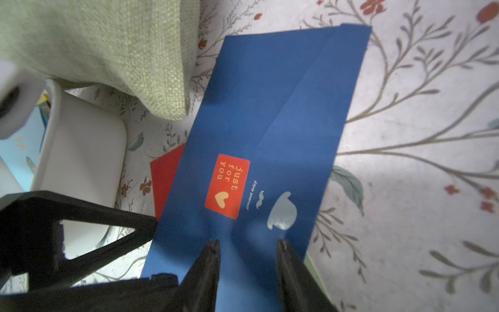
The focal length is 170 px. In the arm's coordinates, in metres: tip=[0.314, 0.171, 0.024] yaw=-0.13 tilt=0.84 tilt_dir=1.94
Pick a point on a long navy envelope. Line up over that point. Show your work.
Long navy envelope: pixel (269, 108)
Where the gripper would land: (258, 247)
Offset right in the picture ≈ 0.009 m
Offset up in the picture ≈ 0.083 m
Picture right, in the arm's axes = (cos(yaw), sin(yaw)) = (cos(-0.13), sin(-0.13)) = (0.992, -0.130)
Picture up, in the arm's axes = (-sin(yaw), cos(yaw)) = (0.130, 0.992)
Move = offset right × picture right + offset up × picture up = 0.009 × (0.992, -0.130) + 0.083 × (0.130, 0.992) = (0.020, 0.081) m
New position = tip + move = (0.314, 0.171) + (0.020, 0.081) = (0.334, 0.252) m
Length of the move = √(0.020² + 0.081²) = 0.083 m
Lined up already (within 0.02 m)? 0.083 ≥ 0.02, so no
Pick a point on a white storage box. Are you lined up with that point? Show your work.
White storage box: pixel (86, 151)
Where the gripper would land: (258, 247)
Offset right in the picture ≈ -0.147 m
Offset up in the picture ≈ 0.062 m
Picture right, in the arm's axes = (cos(yaw), sin(yaw)) = (cos(-0.13), sin(-0.13)) = (0.992, -0.130)
Picture up, in the arm's axes = (-sin(yaw), cos(yaw)) = (0.130, 0.992)
Move = offset right × picture right + offset up × picture up = -0.147 × (0.992, -0.130) + 0.062 × (0.130, 0.992) = (-0.138, 0.081) m
New position = tip + move = (0.314, 0.171) + (-0.138, 0.081) = (0.176, 0.252) m
Length of the move = √((-0.138)² + 0.081²) = 0.160 m
Lined up (within 0.02 m)? 0.160 ≥ 0.02, so no
